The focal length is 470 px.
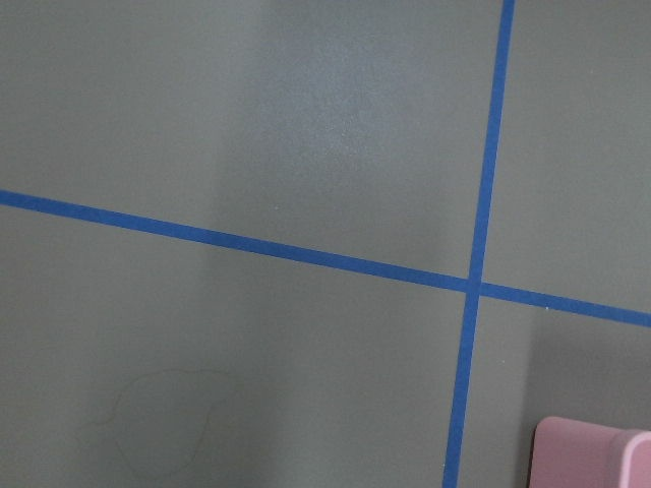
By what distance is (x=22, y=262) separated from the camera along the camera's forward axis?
0.319m

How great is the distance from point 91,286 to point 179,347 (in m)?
0.073

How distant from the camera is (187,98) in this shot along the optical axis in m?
0.348

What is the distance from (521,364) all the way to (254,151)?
24.6cm

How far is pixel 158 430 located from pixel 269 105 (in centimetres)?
24.0

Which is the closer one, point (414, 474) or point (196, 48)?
point (414, 474)

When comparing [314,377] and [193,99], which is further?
[193,99]

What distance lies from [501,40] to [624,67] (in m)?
0.105

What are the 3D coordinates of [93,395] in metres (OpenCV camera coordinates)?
(-0.153, 0.101, 0.308)

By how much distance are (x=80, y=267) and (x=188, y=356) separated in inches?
3.77

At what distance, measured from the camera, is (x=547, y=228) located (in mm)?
355

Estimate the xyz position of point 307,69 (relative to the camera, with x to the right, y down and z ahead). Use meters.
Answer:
(-0.015, -0.132, 0.360)

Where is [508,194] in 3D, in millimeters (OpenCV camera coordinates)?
(137, -36, 357)

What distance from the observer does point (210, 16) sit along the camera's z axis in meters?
0.361

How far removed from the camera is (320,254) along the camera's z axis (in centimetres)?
33.7

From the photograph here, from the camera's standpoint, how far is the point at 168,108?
34.6 cm

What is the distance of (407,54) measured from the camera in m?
0.370

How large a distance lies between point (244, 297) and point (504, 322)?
0.612 feet

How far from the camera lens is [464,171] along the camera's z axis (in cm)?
35.7

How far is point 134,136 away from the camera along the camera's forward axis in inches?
13.38
